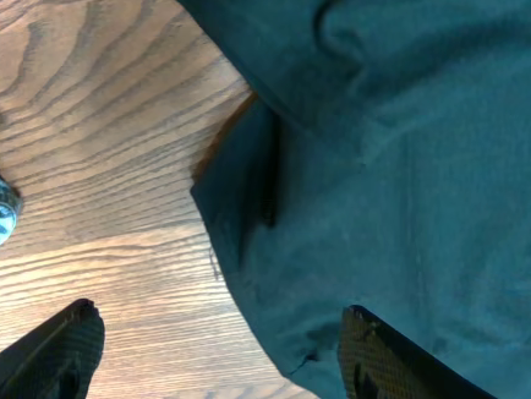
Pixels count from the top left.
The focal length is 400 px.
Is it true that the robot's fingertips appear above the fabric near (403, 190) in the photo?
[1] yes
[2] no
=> 2
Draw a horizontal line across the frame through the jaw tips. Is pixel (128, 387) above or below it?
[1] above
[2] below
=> 2
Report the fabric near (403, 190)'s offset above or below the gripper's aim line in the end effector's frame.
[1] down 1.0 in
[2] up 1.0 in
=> 1
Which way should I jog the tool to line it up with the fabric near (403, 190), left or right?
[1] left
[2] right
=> 2
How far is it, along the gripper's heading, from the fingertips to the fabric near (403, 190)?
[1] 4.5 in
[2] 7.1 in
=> 1
